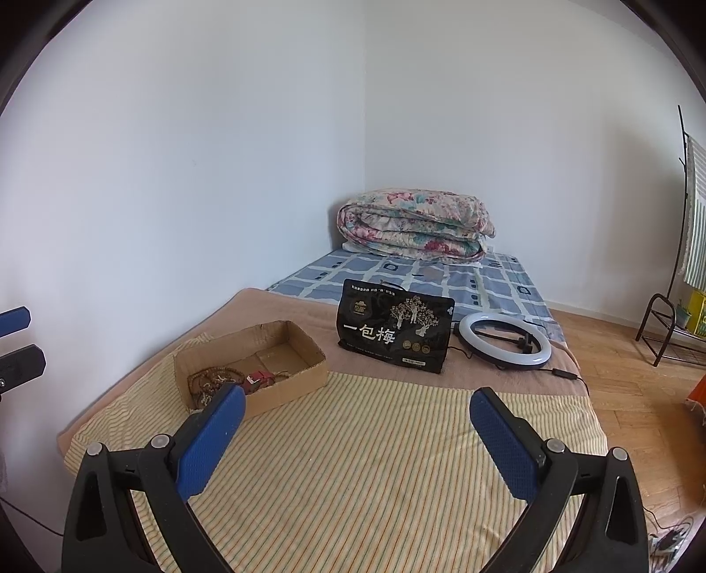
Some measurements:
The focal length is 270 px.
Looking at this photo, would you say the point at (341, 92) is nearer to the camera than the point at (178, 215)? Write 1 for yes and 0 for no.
0
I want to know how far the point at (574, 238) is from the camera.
Somewhere near 1.284 m.
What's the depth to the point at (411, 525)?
I'd estimate 0.246 m.
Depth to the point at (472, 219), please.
1.049 m.
